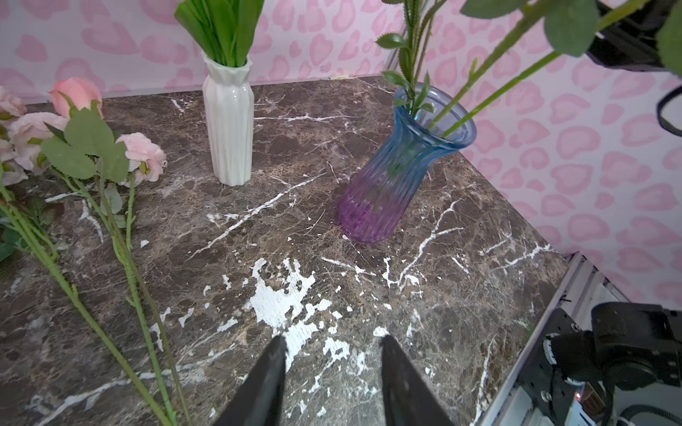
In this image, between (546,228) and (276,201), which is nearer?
(276,201)

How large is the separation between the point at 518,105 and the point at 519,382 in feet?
1.89

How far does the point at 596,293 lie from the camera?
20.87 inches

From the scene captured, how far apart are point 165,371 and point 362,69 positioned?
0.83 m

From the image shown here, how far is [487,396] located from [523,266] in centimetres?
28.5

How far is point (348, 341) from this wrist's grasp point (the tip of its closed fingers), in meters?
0.26

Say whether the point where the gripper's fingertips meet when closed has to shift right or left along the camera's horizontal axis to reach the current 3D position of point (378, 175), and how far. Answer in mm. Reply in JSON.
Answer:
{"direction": "right", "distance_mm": 61}

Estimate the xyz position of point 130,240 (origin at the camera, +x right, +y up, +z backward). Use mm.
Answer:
(-265, -34, -312)

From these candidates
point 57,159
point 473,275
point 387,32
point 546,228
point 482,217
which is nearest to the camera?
point 57,159

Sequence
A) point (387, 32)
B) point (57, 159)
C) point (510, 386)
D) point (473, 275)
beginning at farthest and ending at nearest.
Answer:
point (387, 32) > point (473, 275) > point (510, 386) > point (57, 159)

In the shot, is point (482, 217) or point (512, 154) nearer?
point (482, 217)

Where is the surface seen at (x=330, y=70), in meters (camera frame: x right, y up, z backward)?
(-0.009, 0.389, -0.698)

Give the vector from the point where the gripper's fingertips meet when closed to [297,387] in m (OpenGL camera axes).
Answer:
(-0.042, -0.143, -0.186)

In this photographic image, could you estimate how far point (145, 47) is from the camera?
0.43m

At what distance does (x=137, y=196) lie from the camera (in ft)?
1.13

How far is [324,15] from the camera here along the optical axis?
57.1 centimetres

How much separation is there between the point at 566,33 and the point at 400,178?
200 mm

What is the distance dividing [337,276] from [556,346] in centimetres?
37.4

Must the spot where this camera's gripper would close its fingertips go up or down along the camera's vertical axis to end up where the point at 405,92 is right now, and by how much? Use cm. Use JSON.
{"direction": "up", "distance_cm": 17.5}

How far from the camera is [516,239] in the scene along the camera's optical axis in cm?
54.8

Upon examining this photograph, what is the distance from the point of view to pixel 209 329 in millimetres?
286

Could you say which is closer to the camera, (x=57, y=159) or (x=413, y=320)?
(x=57, y=159)

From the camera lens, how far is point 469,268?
0.46 metres

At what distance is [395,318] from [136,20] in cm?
62.0

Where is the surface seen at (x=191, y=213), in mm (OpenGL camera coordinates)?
(-209, -2, -354)

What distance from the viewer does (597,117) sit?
503 mm

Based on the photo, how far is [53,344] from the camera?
0.24m
